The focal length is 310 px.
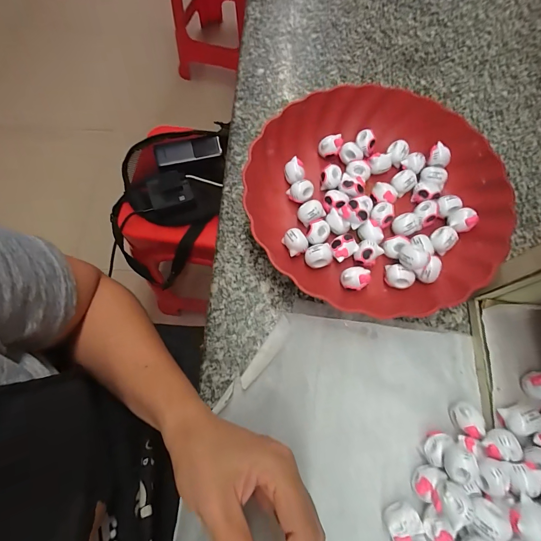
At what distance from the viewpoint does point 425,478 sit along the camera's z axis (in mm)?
234

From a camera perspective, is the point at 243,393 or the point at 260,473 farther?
the point at 243,393

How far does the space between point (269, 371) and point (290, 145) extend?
0.23 meters

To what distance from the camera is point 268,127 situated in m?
0.31

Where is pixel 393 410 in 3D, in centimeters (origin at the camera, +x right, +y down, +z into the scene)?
(10.2, 11.6, 26.0)

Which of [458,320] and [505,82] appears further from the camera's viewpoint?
[505,82]

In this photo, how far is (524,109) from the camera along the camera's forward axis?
1.262 feet

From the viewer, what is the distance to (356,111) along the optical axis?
0.34m

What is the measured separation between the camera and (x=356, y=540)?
0.23 metres

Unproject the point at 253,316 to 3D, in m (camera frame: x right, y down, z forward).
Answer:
(-0.016, 0.043, 0.294)

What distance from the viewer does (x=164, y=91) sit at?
2.07 m

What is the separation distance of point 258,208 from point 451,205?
192 mm

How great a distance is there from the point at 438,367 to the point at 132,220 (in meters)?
0.57

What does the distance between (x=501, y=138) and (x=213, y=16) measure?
1844mm

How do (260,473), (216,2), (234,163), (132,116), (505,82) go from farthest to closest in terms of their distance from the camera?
(132,116) → (216,2) → (505,82) → (234,163) → (260,473)

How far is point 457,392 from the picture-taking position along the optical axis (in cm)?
26.6

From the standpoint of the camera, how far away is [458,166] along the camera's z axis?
12.95 inches

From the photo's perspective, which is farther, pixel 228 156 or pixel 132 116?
pixel 132 116

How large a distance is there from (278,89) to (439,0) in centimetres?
29.6

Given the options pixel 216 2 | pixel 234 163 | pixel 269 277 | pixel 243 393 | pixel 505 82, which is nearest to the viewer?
pixel 243 393

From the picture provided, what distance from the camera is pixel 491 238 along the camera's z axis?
0.941 ft

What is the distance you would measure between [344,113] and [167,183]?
383 millimetres

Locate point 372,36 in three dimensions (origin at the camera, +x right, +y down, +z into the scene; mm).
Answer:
(141, -322, 432)
